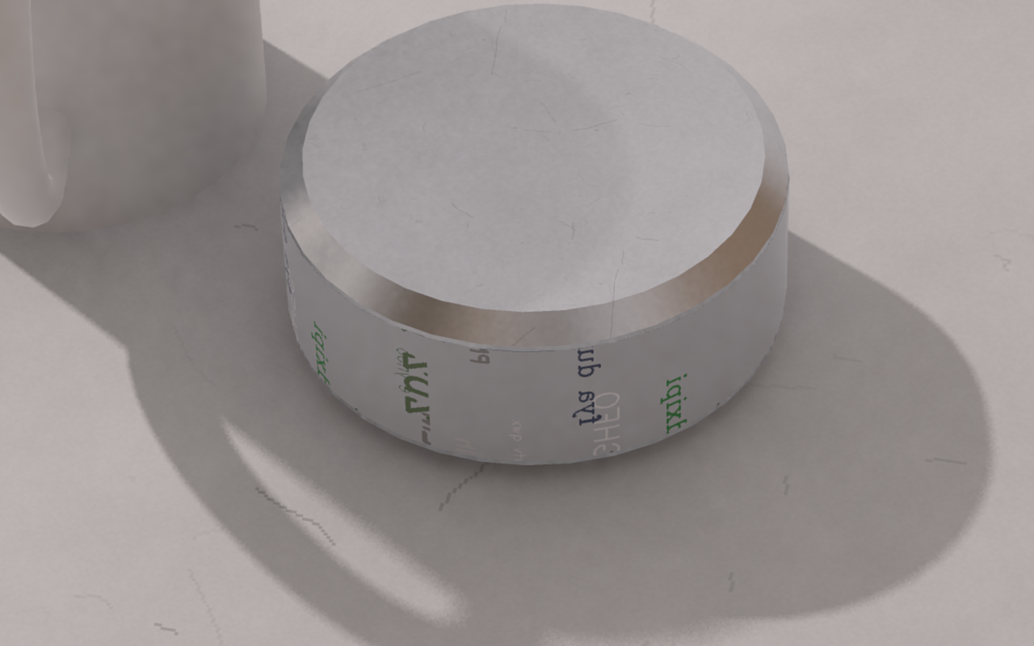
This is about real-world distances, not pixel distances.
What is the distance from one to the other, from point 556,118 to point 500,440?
0.057m

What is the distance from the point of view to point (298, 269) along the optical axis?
750mm

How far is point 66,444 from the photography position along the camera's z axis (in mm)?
757

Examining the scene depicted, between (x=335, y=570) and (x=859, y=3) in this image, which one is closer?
(x=335, y=570)

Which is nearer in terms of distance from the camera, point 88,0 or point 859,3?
point 88,0

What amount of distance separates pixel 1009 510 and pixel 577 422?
7.2cm

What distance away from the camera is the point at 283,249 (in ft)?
2.501

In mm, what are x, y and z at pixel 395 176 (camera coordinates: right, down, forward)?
(-20, -24, 751)

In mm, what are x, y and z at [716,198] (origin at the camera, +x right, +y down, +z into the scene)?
(33, -20, 745)

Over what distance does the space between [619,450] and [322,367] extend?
52 millimetres

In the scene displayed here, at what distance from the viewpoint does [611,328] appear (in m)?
0.728

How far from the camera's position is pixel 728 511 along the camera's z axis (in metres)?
0.743

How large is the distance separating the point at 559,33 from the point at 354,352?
72mm

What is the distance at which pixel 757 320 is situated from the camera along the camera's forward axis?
752 mm

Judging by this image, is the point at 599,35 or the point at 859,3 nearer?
the point at 599,35

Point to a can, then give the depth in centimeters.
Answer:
(535, 233), 74.0 centimeters

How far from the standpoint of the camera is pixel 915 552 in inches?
28.94

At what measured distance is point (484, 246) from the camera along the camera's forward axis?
29.07 inches
